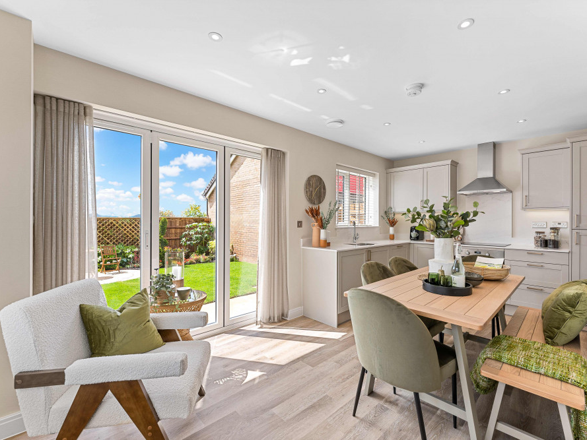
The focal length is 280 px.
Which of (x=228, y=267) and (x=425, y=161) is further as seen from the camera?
(x=425, y=161)

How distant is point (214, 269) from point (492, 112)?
3.62 m

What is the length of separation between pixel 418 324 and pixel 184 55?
242 centimetres

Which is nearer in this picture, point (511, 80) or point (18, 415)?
point (18, 415)

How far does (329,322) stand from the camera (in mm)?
3490

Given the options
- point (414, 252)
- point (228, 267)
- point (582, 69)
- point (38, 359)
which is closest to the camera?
point (38, 359)

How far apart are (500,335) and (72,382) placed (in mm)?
2339

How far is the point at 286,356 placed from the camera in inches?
105

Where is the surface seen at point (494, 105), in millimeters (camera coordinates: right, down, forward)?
(2134, -1214, 2849)

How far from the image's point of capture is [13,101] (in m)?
1.81

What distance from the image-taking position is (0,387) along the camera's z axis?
1.76 meters

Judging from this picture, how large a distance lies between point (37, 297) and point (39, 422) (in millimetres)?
550

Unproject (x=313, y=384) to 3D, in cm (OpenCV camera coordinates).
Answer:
(17, 131, 220)

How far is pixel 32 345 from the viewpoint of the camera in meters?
1.28

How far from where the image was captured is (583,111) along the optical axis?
2947mm

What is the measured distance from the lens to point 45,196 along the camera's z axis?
208 cm

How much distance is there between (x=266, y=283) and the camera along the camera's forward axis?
351cm

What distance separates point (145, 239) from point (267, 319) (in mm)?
1734

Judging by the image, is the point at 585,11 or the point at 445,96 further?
the point at 445,96

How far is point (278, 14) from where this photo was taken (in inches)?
65.7

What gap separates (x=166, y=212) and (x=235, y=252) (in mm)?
935

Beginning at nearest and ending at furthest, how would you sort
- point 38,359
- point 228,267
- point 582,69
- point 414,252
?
point 38,359, point 582,69, point 228,267, point 414,252

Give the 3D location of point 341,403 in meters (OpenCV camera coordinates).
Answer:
(0.34, 1.31, 1.97)
